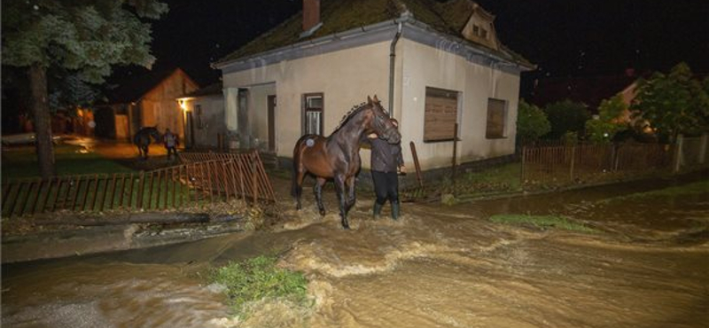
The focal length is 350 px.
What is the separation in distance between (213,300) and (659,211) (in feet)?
33.7

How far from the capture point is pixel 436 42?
11.2 m

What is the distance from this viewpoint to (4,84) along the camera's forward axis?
9562mm

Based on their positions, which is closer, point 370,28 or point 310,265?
point 310,265

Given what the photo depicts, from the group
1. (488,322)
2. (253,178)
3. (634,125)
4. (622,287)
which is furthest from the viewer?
(634,125)

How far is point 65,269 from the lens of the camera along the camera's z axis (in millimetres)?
4539

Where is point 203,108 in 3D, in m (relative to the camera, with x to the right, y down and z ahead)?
(-8.67, -3.18, 20.14)

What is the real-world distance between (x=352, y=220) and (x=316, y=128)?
22.4 feet

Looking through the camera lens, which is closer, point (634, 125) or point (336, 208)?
point (336, 208)

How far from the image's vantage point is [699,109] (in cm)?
1791

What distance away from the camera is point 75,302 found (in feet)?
11.8

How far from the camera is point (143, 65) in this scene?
8.38m

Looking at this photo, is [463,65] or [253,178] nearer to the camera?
[253,178]

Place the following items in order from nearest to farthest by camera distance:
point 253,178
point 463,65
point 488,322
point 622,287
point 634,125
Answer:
point 488,322 → point 622,287 → point 253,178 → point 463,65 → point 634,125

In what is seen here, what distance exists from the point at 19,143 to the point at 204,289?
2623 cm

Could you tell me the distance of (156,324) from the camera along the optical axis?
10.5ft

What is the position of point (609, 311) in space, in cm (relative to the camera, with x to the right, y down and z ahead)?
(263, 152, 362)

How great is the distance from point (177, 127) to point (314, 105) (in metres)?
20.5

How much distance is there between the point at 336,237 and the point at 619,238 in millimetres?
5124

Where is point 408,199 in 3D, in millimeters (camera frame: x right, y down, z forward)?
(1383, 903, 9055)

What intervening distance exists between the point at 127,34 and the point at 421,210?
772 cm

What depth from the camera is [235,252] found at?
530 centimetres

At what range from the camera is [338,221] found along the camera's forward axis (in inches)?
265
